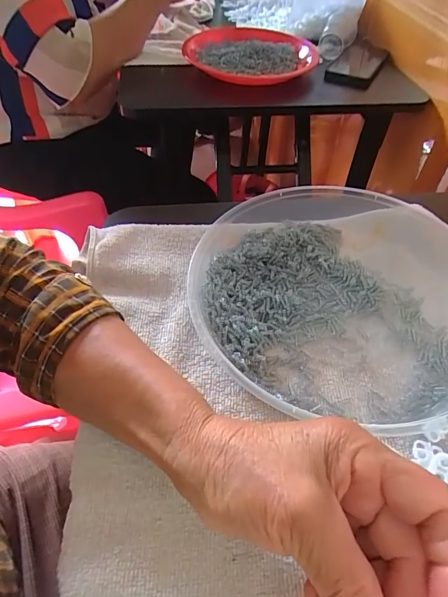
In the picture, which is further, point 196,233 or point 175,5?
point 175,5

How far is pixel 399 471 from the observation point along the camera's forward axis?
0.534 ft

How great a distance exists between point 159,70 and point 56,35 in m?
0.177

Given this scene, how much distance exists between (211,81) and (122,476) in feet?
2.200

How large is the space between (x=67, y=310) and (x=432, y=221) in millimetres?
326

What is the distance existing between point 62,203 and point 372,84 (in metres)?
0.679

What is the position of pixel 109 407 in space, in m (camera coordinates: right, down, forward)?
(-0.064, 0.061, 0.221)

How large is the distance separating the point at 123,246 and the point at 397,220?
0.854ft

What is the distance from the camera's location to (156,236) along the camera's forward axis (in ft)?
1.237

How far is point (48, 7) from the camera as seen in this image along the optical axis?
62.5 cm

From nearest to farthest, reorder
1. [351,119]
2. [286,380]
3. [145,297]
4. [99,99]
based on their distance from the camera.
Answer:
[286,380] < [145,297] < [99,99] < [351,119]

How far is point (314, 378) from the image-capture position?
28.8 centimetres

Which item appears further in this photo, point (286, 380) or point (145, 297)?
point (145, 297)

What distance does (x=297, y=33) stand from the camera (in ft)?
2.725

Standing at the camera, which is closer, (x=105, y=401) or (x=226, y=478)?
(x=226, y=478)

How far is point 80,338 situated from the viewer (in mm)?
235

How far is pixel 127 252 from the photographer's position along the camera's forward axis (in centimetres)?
35.4

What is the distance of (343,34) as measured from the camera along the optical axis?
0.785 m

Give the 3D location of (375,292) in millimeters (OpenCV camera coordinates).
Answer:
(128, -5, 333)

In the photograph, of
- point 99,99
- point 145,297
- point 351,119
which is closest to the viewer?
point 145,297

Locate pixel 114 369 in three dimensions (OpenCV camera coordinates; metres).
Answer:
(-0.061, 0.040, 0.222)

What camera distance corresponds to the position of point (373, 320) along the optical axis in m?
0.319

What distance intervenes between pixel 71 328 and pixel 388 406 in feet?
0.712
